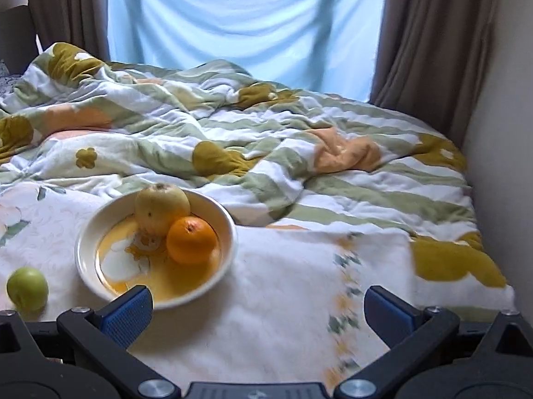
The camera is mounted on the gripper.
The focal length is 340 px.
Is the yellow fruit at 162,204 skinnier than 2.9 cm? True or false?
false
Which direction must the yellow fruit at 162,204 be moved, horizontally, to be centred in the photograph?
right
